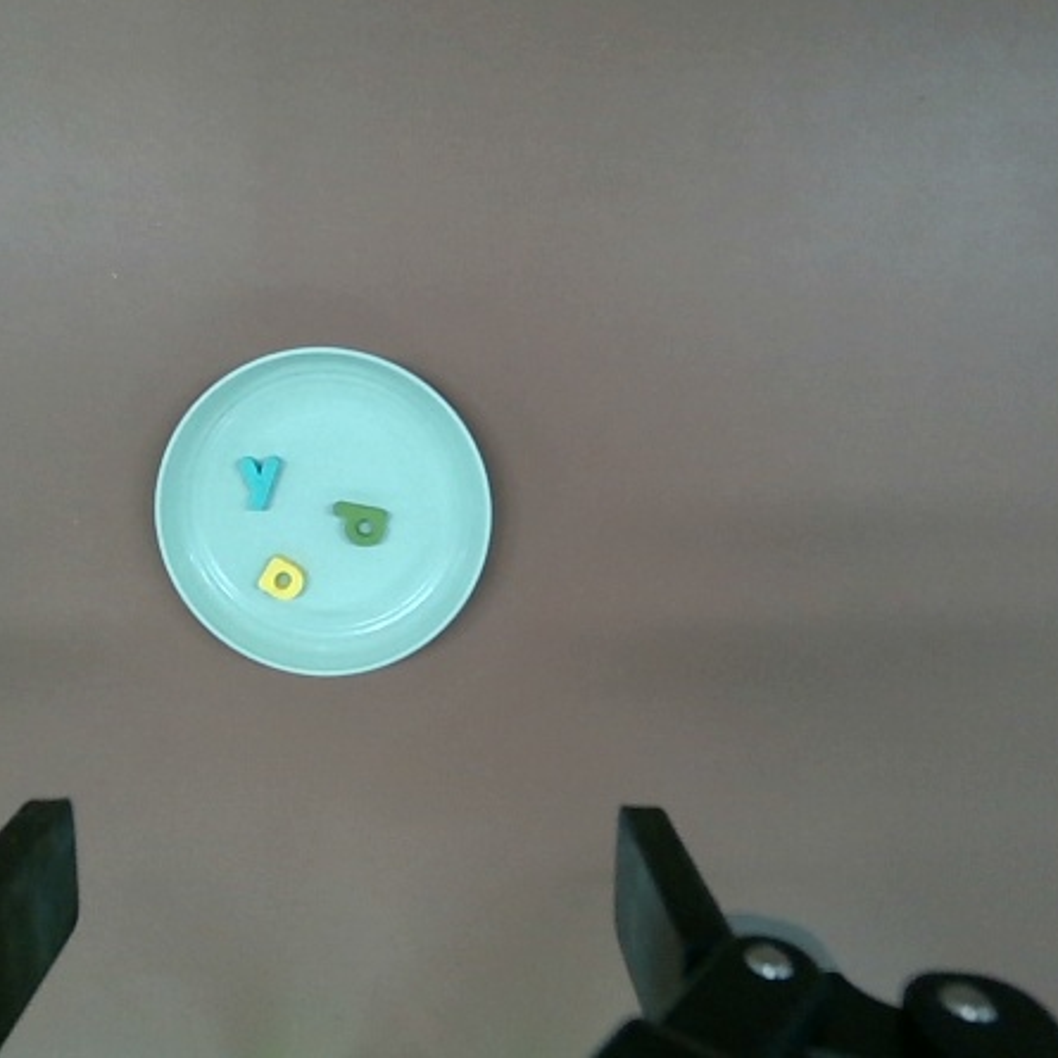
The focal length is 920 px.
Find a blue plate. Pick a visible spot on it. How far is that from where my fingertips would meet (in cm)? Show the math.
Where the fingertips would meet: at (354, 826), depth: about 16.4 cm
Blue plate: at (322, 486), depth: about 56.1 cm
Ahead = object depth - fingertip depth = 56.1 - 16.4 = 39.7 cm
Right of the fingertips: about -4.6 cm
Down from the fingertips: about -6.3 cm
Straight-line distance = sqrt(ahead^2 + right^2 + down^2) = sqrt(39.7^2 + (-4.6)^2 + (-6.3)^2) = 40.5 cm
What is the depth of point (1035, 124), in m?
0.515
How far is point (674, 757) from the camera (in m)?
0.594
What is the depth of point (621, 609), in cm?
57.5
